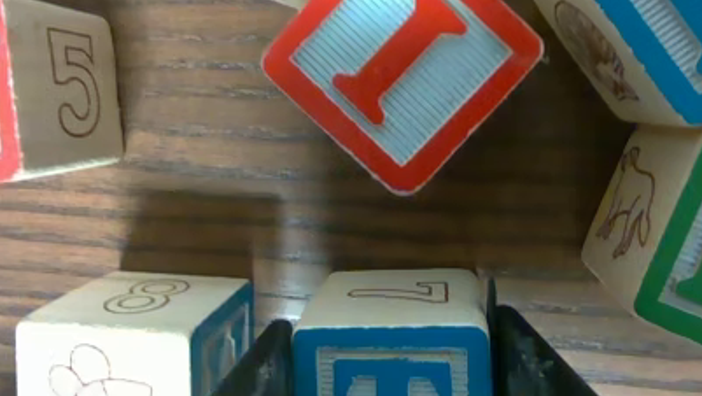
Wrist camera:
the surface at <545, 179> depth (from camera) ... 0.108 meters
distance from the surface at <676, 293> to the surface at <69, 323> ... 0.092 meters
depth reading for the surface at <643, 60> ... 0.074 meters
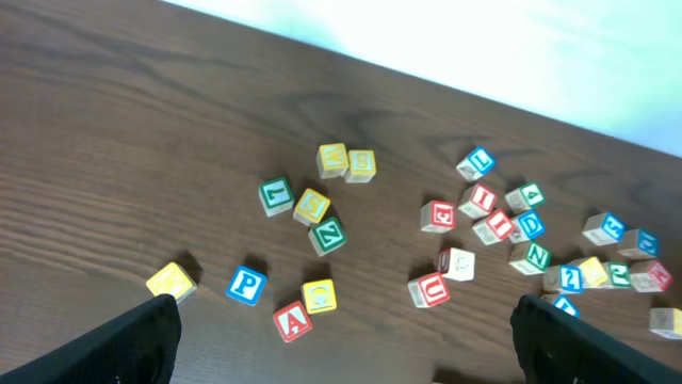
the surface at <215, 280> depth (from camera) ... 0.359 meters
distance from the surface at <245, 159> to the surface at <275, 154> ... 0.036 meters
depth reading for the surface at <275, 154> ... 0.418 meters
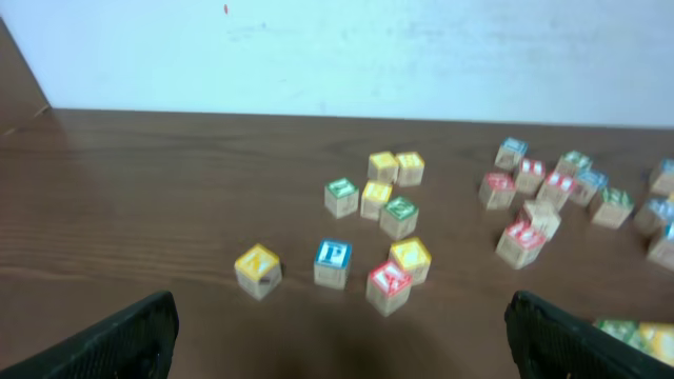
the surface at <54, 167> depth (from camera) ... 0.468 meters
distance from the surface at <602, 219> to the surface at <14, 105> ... 0.862 meters
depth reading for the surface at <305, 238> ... 0.375 meters
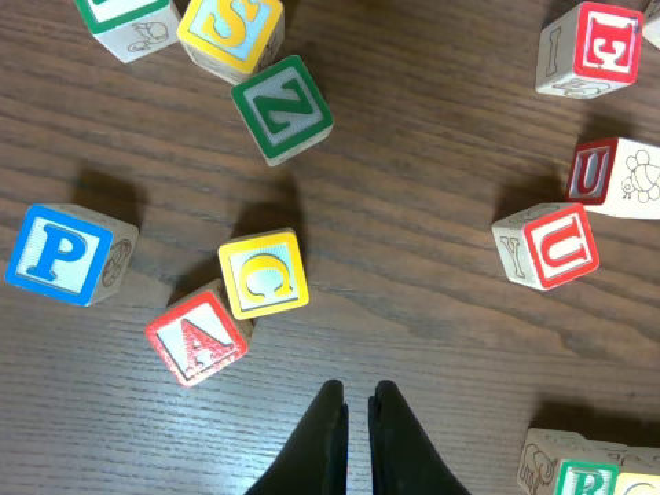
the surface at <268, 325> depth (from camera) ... 0.205 meters
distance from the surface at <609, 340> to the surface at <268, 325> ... 0.174 meters
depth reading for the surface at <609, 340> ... 0.222 meters
